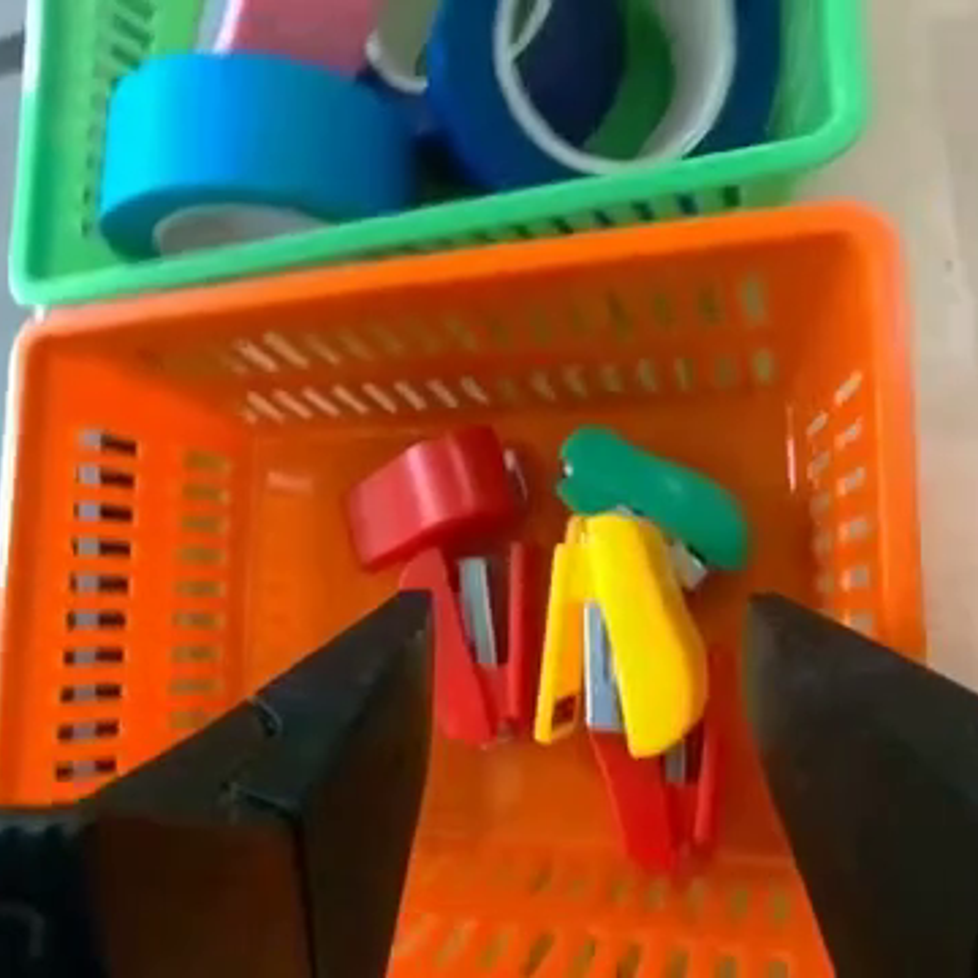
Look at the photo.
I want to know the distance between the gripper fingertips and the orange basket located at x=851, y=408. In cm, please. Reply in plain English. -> Estimated at 5 cm.
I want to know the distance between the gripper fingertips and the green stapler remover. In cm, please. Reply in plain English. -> Estimated at 6 cm.
